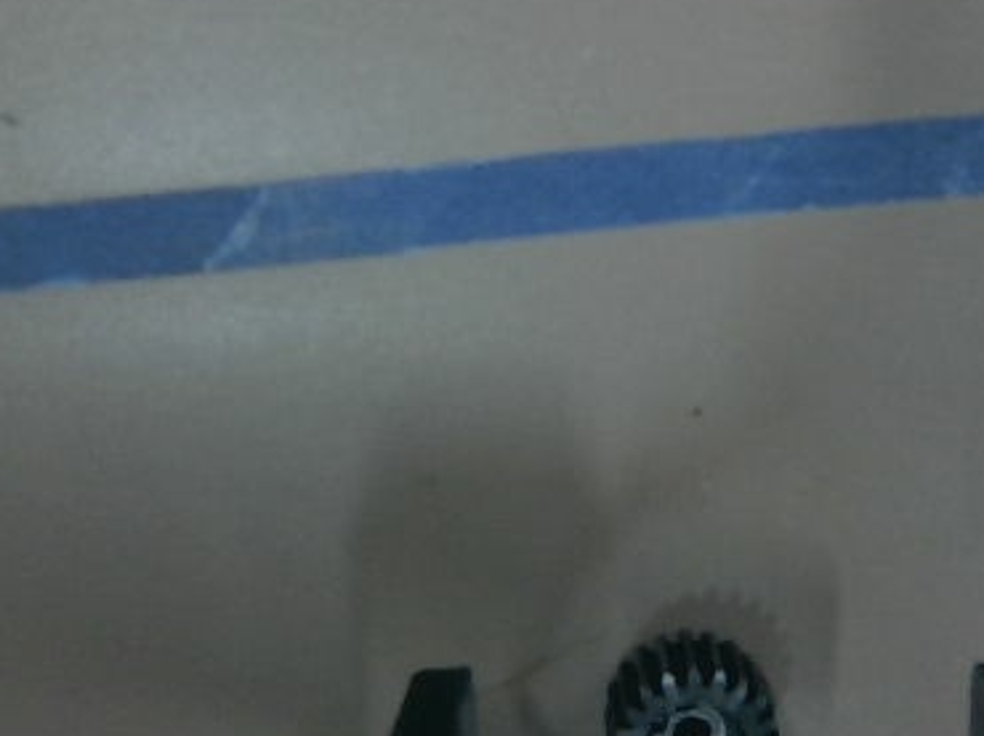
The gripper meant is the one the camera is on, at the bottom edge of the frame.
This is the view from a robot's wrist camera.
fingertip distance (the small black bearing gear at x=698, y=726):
0.5 centimetres
